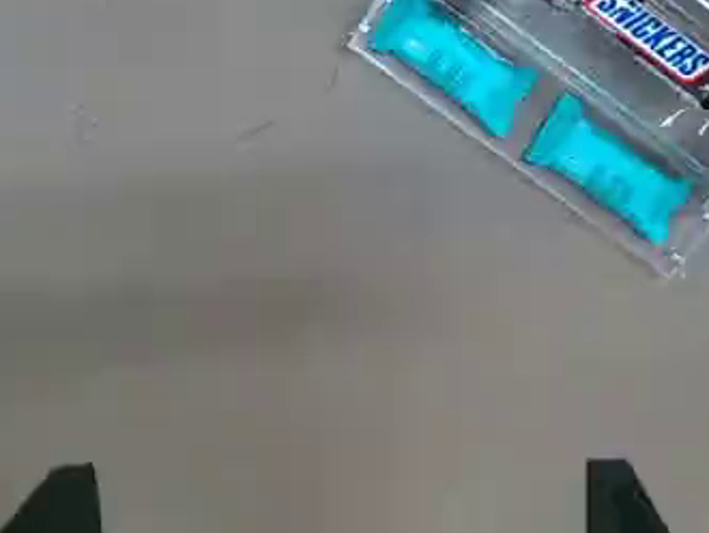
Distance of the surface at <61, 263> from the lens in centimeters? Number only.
66.8

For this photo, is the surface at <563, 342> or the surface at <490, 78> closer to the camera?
surface at <490, 78>

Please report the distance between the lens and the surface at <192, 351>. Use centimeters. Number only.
68.2

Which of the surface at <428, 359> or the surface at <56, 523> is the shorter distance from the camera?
surface at <56, 523>

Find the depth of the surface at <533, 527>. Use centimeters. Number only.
70.9

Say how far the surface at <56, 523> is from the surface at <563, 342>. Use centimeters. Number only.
58.0

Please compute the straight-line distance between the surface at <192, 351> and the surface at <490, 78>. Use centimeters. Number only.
31.9

